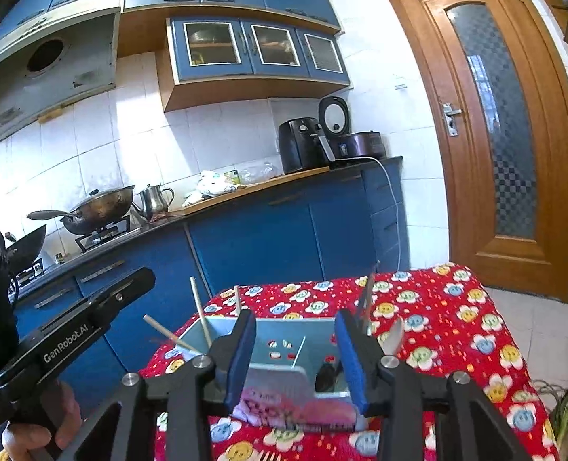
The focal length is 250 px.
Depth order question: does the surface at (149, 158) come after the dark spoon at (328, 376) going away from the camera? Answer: yes
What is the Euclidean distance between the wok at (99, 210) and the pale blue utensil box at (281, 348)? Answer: around 77.0 cm
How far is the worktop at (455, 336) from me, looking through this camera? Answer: around 24.6 cm
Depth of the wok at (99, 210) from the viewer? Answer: around 66.1 cm
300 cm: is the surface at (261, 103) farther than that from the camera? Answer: no
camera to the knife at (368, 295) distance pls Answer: around 18.9 cm
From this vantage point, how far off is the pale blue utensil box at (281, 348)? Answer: around 24.2 cm
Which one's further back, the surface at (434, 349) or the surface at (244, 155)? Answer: the surface at (244, 155)
